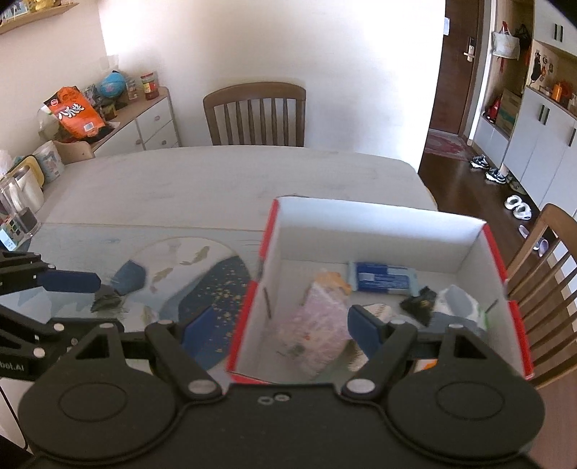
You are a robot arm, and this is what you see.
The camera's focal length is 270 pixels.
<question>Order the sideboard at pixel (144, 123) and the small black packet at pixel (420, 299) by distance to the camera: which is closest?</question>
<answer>The small black packet</answer>
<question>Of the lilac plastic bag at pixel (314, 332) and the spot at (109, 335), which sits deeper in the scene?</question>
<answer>The lilac plastic bag at pixel (314, 332)</answer>
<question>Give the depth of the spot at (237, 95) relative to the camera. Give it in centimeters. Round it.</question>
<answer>Around 103 centimeters</answer>
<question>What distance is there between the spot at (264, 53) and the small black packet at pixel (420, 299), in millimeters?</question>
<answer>Around 1151 millimeters</answer>
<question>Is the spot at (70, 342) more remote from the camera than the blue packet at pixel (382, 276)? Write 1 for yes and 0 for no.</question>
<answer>0</answer>
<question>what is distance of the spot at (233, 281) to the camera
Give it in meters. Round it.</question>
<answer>Around 0.37 meters</answer>
